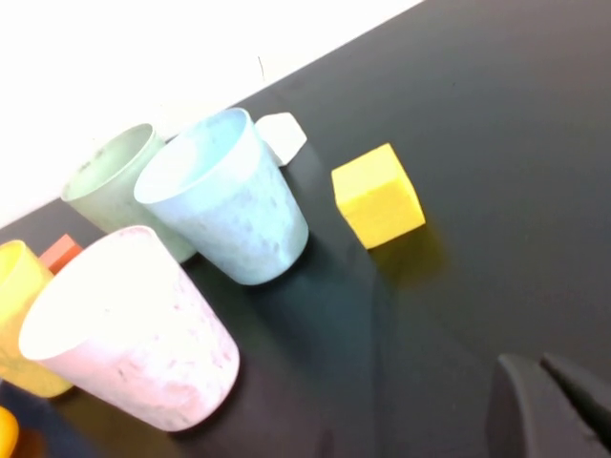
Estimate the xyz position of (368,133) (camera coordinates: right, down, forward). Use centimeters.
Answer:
(4.6, -6.7, 37.6)

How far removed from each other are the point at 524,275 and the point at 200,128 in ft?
0.709

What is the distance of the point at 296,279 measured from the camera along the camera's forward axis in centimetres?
31.0

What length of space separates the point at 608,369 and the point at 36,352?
0.759ft

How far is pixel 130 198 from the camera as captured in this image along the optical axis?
0.379 meters

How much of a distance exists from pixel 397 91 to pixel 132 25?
0.322 meters

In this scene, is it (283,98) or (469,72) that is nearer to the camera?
(469,72)

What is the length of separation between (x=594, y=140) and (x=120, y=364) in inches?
9.05

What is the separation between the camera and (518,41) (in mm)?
349

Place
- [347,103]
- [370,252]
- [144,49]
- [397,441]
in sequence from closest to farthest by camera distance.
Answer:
[397,441]
[370,252]
[347,103]
[144,49]

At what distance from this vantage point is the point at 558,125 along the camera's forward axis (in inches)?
10.89

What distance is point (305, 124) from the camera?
1.455 feet

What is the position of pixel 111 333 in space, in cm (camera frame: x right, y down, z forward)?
(-7.8, 4.1, 24.2)

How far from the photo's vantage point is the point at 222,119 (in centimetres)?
35.1

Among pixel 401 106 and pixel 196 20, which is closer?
pixel 401 106

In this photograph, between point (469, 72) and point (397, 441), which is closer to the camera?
point (397, 441)

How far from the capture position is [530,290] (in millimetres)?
220

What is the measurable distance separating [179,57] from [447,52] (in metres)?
0.312

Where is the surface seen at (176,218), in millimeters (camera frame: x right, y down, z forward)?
(-65, -10, 310)

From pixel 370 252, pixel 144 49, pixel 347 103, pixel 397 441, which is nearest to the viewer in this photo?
pixel 397 441

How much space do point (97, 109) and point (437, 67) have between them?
405mm

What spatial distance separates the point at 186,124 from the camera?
644 mm

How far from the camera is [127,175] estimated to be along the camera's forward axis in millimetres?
372
